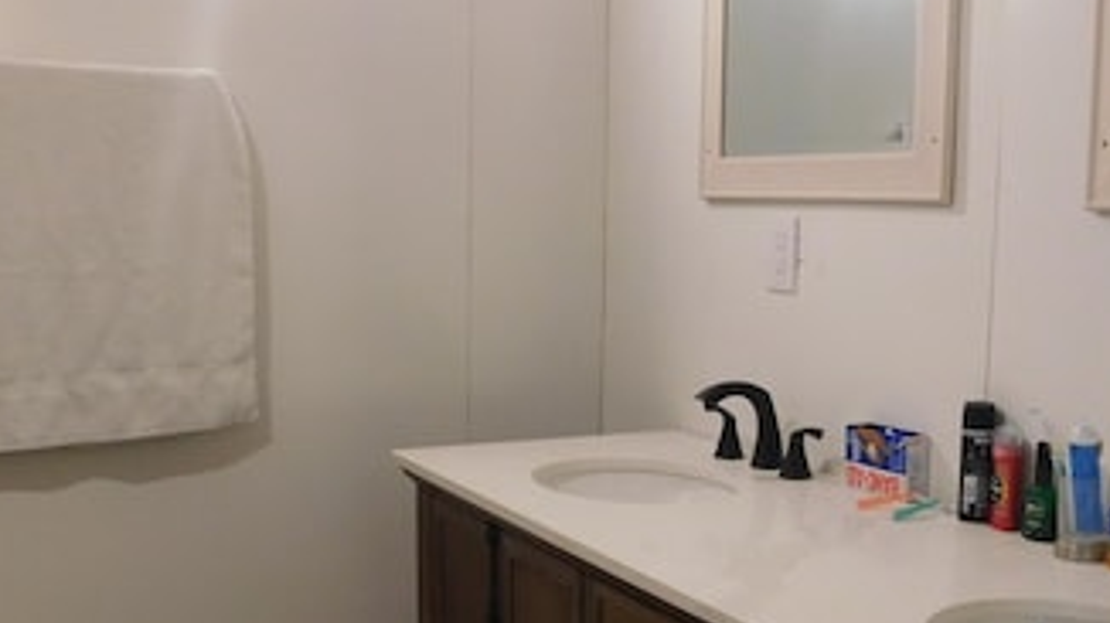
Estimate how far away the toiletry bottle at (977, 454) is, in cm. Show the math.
Opposite edges: (985, 400), (968, 521)
True size ≈ 16.3 cm
Apparent size = √((985 − 968)² + (521 − 400)²) = 122 px
Focal length ≈ 1390 px
Depth = focal length × true size ÷ apparent size = 1390 × 16.3 ÷ 122 = 185.7 cm
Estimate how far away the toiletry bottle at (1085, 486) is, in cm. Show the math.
Opposite edges: (1082, 427), (1082, 561)
True size ≈ 16.1 cm
Apparent size = 561 − 427 = 134 px
Depth = focal length × true size ÷ apparent size = 1390 × 16.1 ÷ 134 = 167.0 cm
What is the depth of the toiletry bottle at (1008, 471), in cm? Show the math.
Opposite edges: (1008, 424), (1000, 532)
True size ≈ 14.0 cm
Apparent size = √((1008 − 1000)² + (532 − 424)²) = 108 px
Depth = focal length × true size ÷ apparent size = 1390 × 14.0 ÷ 108 = 180.2 cm
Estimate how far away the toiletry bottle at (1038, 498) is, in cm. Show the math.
Opposite edges: (1046, 440), (1036, 541)
True size ≈ 12.9 cm
Apparent size = √((1046 − 1036)² + (541 − 440)²) = 101 px
Depth = focal length × true size ÷ apparent size = 1390 × 12.9 ÷ 101 = 177.5 cm
